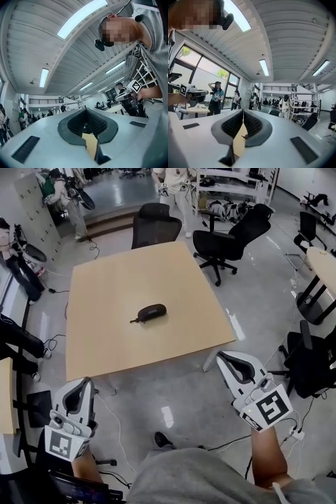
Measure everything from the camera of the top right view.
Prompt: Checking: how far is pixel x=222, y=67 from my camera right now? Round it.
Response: Somewhere near 217 centimetres.

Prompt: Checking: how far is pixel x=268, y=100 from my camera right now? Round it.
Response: Somewhere near 531 centimetres.

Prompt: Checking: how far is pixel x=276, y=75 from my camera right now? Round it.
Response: Somewhere near 303 centimetres.

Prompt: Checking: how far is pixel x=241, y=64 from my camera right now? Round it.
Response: Somewhere near 241 centimetres.

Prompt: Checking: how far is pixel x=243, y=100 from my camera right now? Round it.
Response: Somewhere near 280 centimetres.

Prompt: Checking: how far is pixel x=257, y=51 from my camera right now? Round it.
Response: Somewhere near 159 centimetres.

